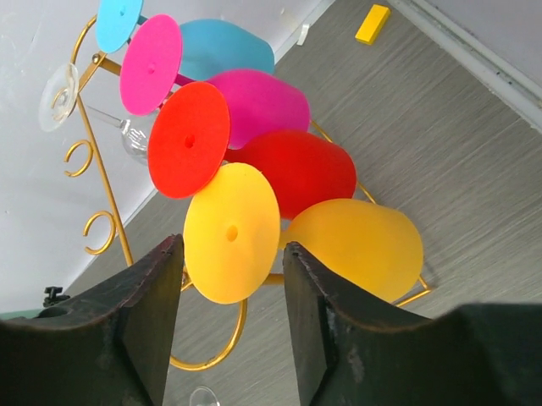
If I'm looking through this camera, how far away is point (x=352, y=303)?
It's 8.2 centimetres away.
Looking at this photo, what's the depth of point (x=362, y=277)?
Roughly 24.8 centimetres.
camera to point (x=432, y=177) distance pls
About 46.7 centimetres.
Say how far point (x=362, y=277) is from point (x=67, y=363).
It comes to 21.8 centimetres.
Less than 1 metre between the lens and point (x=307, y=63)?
Yes
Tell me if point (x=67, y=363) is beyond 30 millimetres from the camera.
Yes
